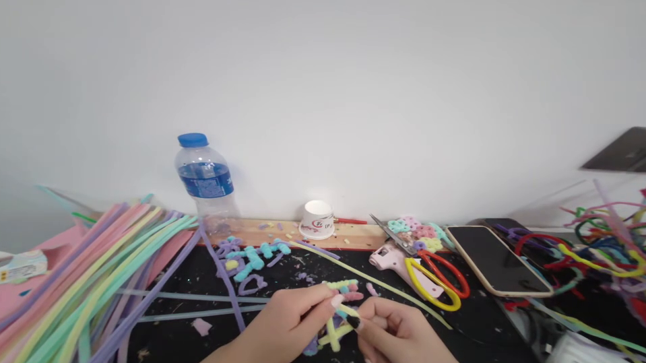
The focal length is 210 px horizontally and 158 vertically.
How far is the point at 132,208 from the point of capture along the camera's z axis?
352 millimetres

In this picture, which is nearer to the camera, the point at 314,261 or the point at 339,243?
the point at 314,261

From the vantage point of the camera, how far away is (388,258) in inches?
12.84

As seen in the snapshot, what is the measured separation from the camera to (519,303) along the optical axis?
10.87 inches

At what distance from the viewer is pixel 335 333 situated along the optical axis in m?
0.196

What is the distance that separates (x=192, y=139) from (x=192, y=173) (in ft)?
0.270

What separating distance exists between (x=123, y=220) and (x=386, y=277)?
16.76 inches

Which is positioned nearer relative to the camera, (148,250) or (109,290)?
(109,290)

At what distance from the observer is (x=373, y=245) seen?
0.381m

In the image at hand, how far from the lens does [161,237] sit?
1.064 feet

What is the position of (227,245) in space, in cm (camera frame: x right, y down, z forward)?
(-15.7, 14.1, 34.0)

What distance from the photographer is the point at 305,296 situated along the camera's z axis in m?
0.201

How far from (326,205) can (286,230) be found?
105 millimetres

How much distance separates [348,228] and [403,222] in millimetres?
112

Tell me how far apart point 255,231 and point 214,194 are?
13.8cm

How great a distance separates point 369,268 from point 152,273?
32.2 cm

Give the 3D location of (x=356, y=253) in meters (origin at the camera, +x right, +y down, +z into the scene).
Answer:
(0.059, 0.168, 0.358)

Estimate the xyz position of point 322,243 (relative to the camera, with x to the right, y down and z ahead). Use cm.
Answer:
(0.0, 15.1, 37.5)

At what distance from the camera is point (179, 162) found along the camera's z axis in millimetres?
278

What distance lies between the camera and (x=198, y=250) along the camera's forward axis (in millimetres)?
334
